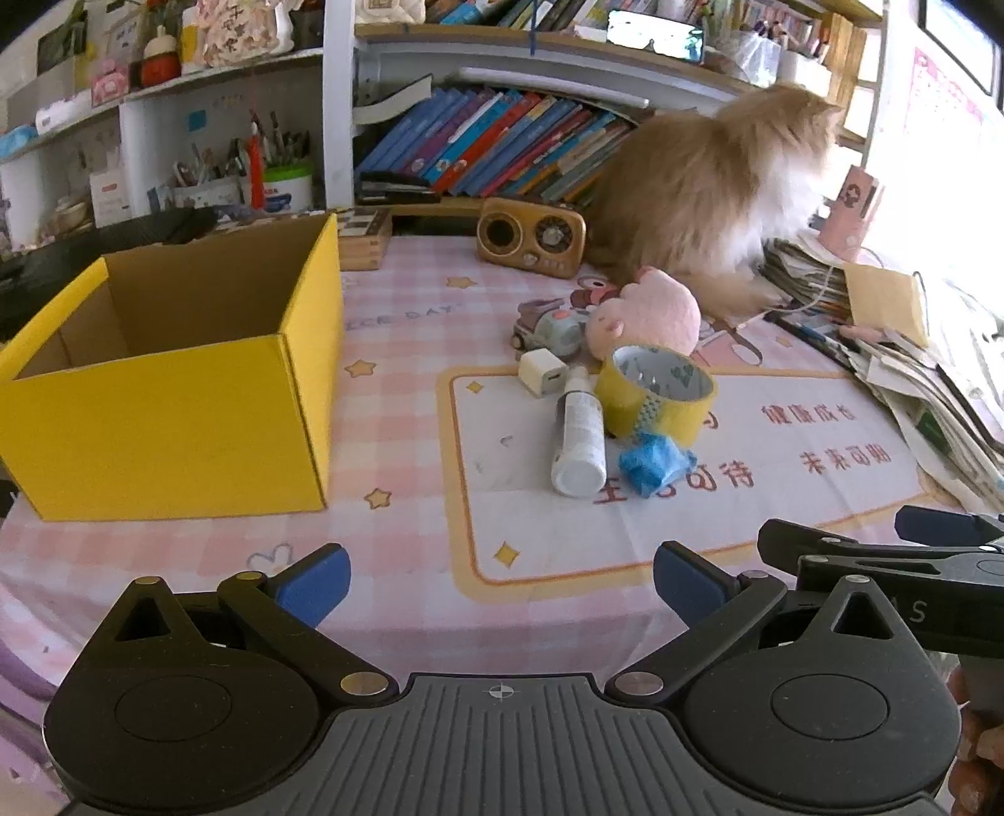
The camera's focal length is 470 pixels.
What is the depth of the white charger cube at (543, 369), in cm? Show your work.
Real size ≈ 3.3 cm
Edges: (528, 389), (555, 356)
Size in the image = √((555 − 528)² + (389 − 356)²) = 43 px
Depth = focal length × real size ÷ size in the image = 470 × 3.3 ÷ 43 = 36.1 cm
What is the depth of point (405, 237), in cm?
62.7
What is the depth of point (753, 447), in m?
0.338
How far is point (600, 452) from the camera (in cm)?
27.6
